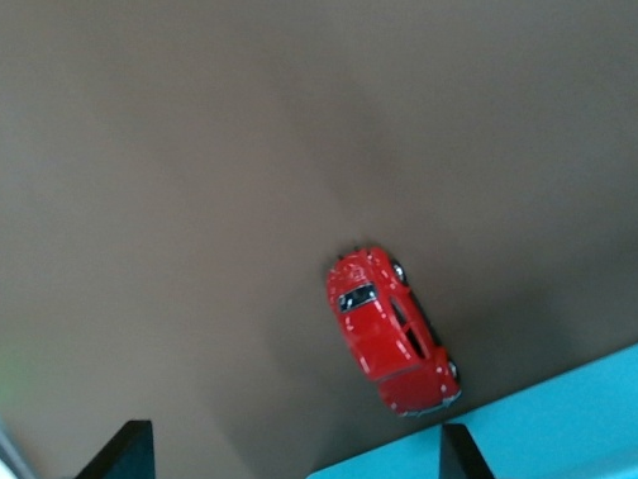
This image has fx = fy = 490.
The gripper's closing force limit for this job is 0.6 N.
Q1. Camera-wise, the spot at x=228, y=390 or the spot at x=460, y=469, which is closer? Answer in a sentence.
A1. The spot at x=460, y=469 is the nearer one.

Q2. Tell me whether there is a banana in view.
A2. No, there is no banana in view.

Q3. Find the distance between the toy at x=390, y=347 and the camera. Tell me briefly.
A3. Looks like 9.9 inches.

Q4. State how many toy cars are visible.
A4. There is one toy car visible.

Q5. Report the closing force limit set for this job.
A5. The closing force limit is 0.6 N.

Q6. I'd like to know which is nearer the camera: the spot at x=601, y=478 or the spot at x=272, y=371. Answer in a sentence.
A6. It's the spot at x=601, y=478.

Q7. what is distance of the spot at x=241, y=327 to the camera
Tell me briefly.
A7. Depth: 11.6 inches.

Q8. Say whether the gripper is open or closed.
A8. The gripper is open.

